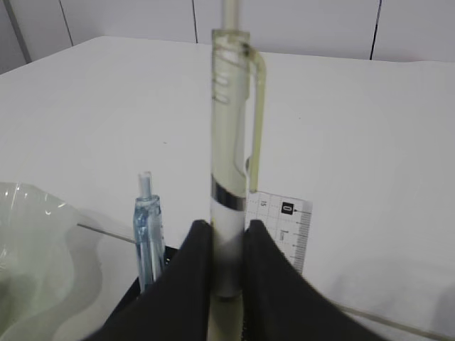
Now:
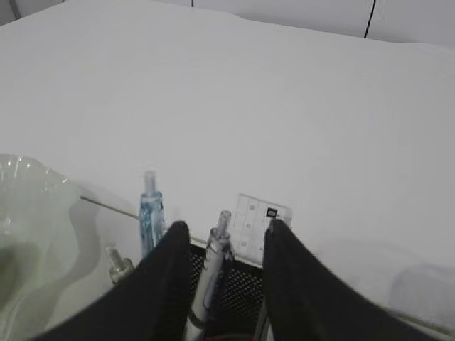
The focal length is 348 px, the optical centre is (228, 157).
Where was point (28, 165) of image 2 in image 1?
[26, 194]
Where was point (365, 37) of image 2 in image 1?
[370, 59]
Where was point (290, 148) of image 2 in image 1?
[302, 165]
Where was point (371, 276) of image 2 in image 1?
[407, 296]
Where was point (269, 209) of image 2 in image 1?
[283, 203]
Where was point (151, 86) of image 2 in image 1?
[157, 115]
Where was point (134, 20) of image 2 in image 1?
[140, 59]
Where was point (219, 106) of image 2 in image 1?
hidden
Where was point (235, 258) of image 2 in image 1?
hidden
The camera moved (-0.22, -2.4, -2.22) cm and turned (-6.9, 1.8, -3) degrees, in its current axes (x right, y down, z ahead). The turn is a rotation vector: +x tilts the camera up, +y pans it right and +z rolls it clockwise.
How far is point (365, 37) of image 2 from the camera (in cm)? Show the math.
Same point in image 1: (370, 59)
Lens distortion: small
With the camera's turn undone = (370, 59) rotated by (6.9, -1.8, 3) degrees = (369, 21)
Shift in y = 21 - 37 = -16 px
Pixels from centre = 21 - 157 = -136 px
Depth = (focal length · move down - pixels from centre · move ahead) / shift = (348 · (-2.4) - (-136) · (-2.22)) / (-16) = (-835.2 - 301.92) / (-16) = -1137.12 / (-16) = 71.1 cm
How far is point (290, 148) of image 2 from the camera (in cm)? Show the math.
Same point in image 1: (302, 165)
Lens distortion: small
With the camera's turn undone = (302, 165) rotated by (6.9, -1.8, 3) degrees = (291, 127)
Shift in y = 127 - 148 = -21 px
Pixels from centre = 127 - 157 = -30 px
Depth = (focal length · move down - pixels from centre · move ahead) / shift = (348 · (-2.4) - (-30) · (-2.22)) / (-21) = (-835.2 - 66.6) / (-21) = -901.8 / (-21) = 42.9 cm
